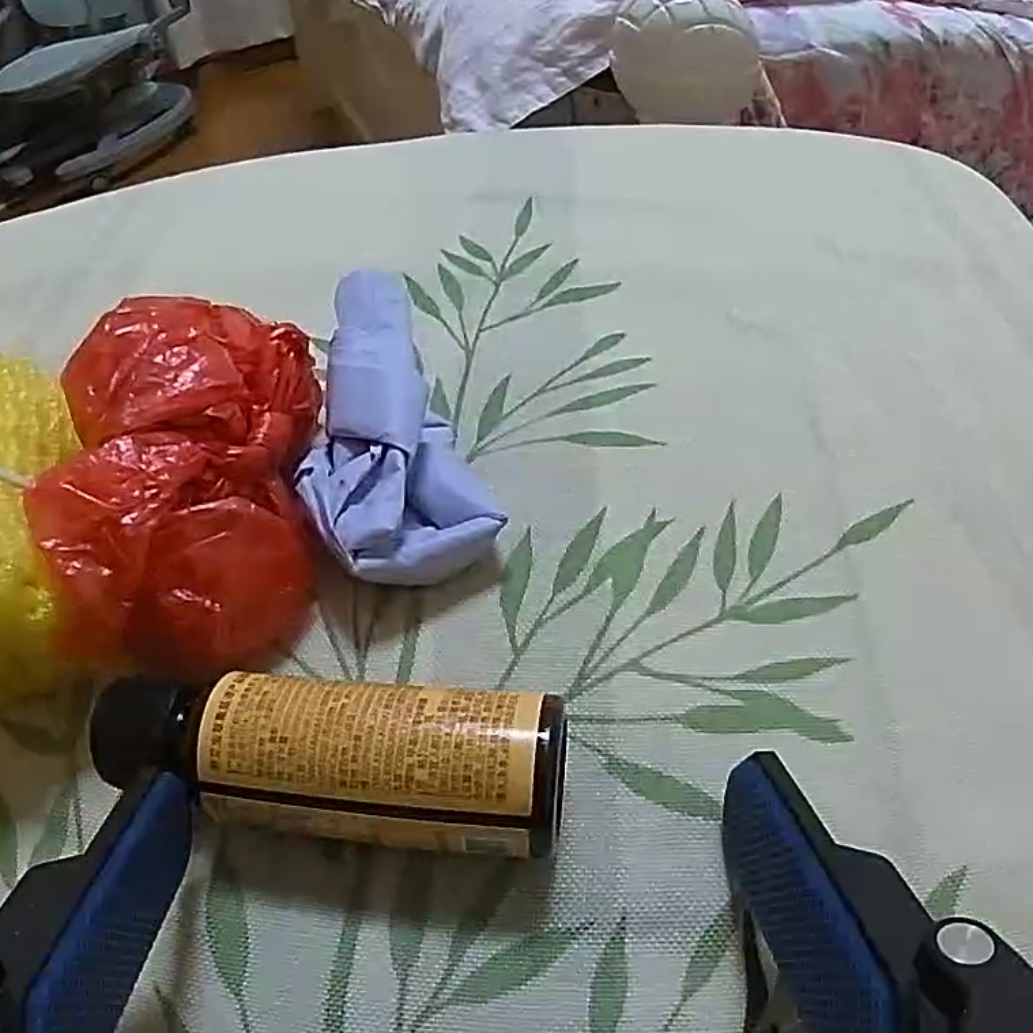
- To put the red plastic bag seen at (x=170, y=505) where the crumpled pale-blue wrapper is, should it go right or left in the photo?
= right
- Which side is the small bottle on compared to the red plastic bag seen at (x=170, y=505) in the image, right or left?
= right
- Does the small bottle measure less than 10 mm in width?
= No
